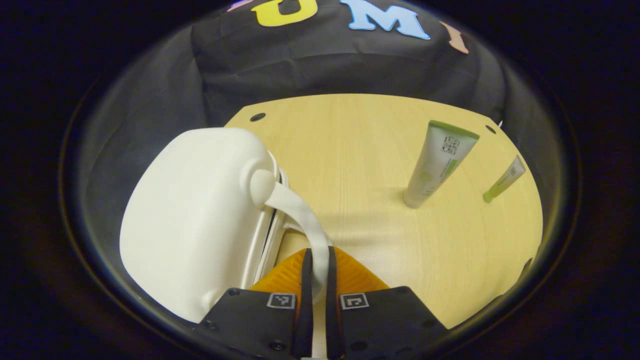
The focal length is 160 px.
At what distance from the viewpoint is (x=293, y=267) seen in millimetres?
111

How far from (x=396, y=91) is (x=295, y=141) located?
2.227 feet

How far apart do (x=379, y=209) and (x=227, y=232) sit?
22.2 centimetres

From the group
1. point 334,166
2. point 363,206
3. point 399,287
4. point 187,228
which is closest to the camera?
point 399,287

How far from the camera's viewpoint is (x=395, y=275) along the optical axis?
6.99 inches

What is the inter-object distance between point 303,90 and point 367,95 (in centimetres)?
39.2

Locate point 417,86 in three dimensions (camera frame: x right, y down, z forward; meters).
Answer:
(0.512, -0.575, 0.574)

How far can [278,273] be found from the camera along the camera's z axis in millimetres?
101

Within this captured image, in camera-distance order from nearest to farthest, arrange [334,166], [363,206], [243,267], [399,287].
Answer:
[399,287], [243,267], [363,206], [334,166]

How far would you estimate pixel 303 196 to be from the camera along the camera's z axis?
0.28 metres

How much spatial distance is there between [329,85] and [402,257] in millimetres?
864

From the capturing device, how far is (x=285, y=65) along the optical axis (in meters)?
0.61

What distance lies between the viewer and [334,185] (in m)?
0.29

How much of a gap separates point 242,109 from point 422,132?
742 mm

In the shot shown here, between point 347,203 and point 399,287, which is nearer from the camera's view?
point 399,287

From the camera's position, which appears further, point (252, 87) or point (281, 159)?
point (252, 87)

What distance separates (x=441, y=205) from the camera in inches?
9.04

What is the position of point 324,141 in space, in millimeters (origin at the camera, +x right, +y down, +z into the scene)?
(12, -112, 370)

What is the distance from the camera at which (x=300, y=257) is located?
127mm

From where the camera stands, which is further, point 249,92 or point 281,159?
point 249,92

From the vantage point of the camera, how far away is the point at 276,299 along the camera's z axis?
6.2 centimetres

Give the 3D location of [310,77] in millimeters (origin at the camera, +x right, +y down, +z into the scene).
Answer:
(-50, -623, 664)

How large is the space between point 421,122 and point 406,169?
236 millimetres
